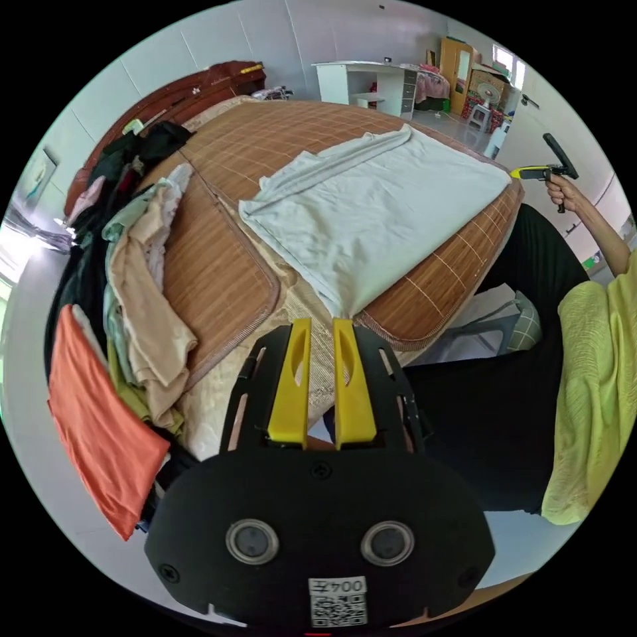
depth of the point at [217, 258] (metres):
0.30
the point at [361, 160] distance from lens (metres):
0.32
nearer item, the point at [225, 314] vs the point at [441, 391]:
point at [441, 391]
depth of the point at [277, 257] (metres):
0.28
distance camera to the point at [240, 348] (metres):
0.24
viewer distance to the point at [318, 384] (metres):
0.19
